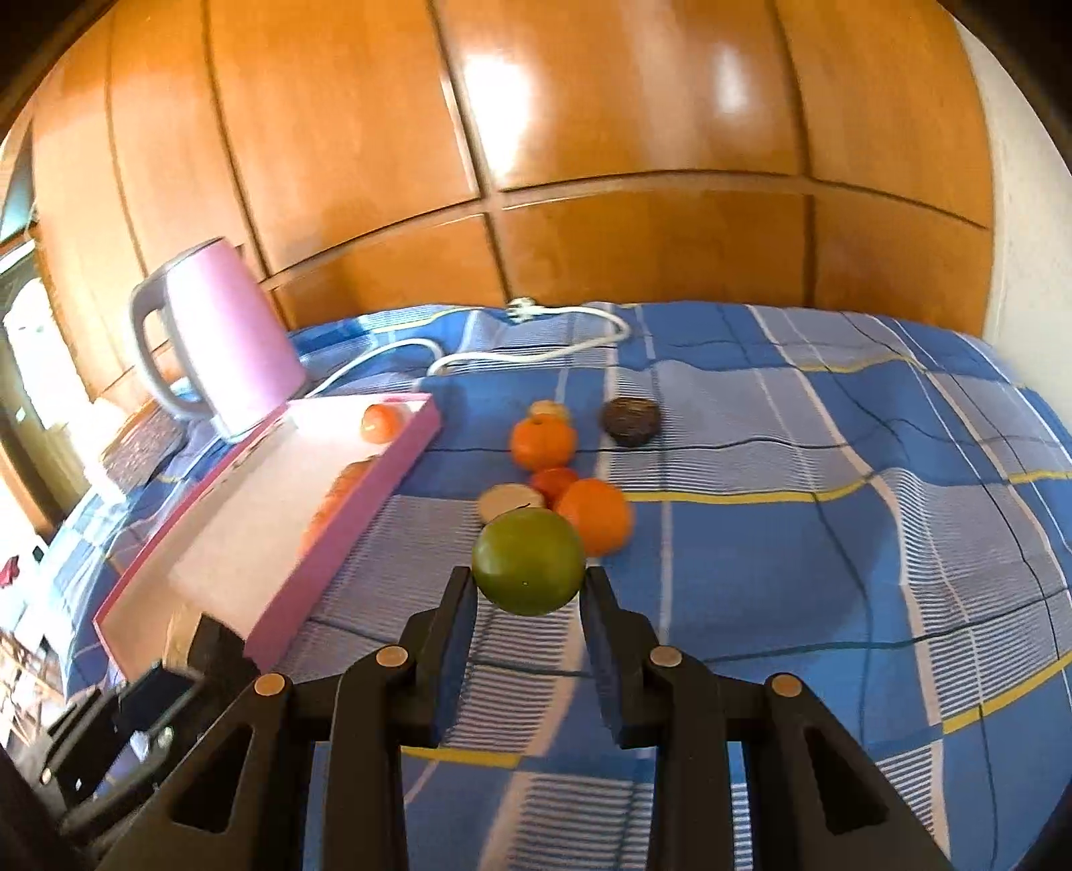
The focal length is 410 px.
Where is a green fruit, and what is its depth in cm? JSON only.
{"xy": [530, 551], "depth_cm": 11.0}
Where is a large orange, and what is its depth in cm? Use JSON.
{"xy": [597, 509], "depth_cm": 18.9}
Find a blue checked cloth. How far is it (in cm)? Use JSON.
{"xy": [850, 494], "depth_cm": 18.8}
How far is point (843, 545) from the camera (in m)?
0.163
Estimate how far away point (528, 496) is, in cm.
21.4
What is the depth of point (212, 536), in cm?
26.8
